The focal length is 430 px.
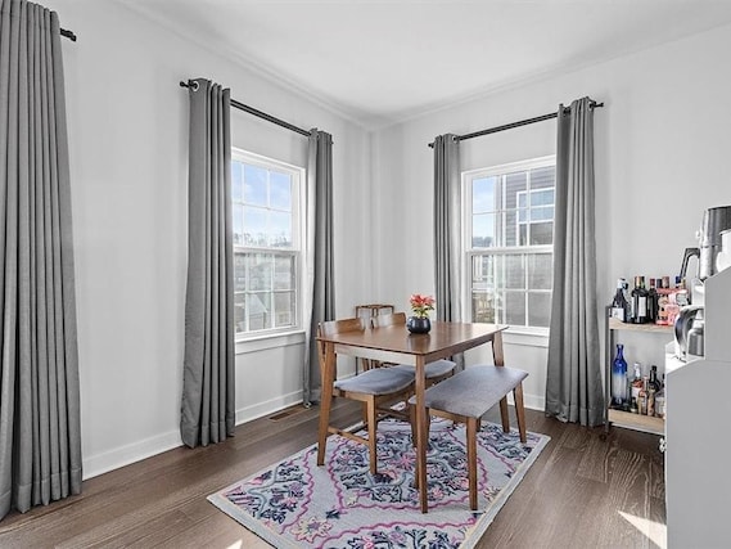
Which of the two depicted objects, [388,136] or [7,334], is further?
[388,136]

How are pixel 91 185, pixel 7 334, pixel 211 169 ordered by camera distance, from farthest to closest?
pixel 211 169
pixel 91 185
pixel 7 334

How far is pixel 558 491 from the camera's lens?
2.15m

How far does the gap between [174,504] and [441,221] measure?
2868 millimetres

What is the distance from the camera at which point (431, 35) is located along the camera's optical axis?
2816mm

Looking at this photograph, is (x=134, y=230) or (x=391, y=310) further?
(x=391, y=310)

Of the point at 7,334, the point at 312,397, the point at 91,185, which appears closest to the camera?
the point at 7,334

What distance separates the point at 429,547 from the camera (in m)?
1.73

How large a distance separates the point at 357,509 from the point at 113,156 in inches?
91.3

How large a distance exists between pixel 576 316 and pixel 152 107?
3.17 metres

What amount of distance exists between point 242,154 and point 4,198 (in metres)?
1.58

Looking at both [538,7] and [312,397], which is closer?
[538,7]

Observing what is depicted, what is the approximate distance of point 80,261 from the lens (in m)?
2.35

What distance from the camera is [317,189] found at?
369 centimetres

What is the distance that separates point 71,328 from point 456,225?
2.90m

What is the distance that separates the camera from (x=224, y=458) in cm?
260

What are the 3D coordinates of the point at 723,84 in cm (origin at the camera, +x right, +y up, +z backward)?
(228, 121, -271)

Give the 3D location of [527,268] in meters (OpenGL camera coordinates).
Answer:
(1.37, 0.05, -3.60)

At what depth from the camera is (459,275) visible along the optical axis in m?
3.86

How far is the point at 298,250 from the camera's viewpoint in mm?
3753

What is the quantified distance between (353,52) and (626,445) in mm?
3185

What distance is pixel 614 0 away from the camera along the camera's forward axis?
2.46 meters

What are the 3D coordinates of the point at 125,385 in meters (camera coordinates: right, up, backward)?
(-1.41, -0.65, -2.54)
